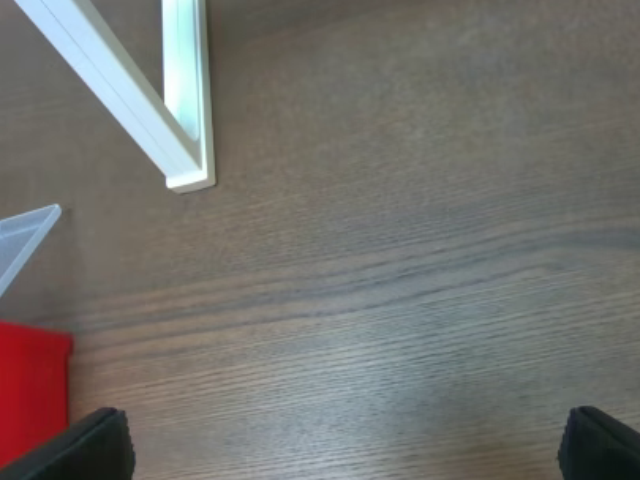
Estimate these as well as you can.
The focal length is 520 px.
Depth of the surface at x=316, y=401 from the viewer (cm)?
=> Approximately 24.9 centimeters.
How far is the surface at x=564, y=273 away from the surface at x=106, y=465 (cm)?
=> Roughly 21.2 centimeters in a straight line.
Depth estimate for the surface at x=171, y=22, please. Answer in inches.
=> Somewhere near 13.0 inches.
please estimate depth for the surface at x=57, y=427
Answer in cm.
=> I'd say 27.2 centimeters.
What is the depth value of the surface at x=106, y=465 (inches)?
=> Estimated at 3.5 inches.
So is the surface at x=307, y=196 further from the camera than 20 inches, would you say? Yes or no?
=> No.
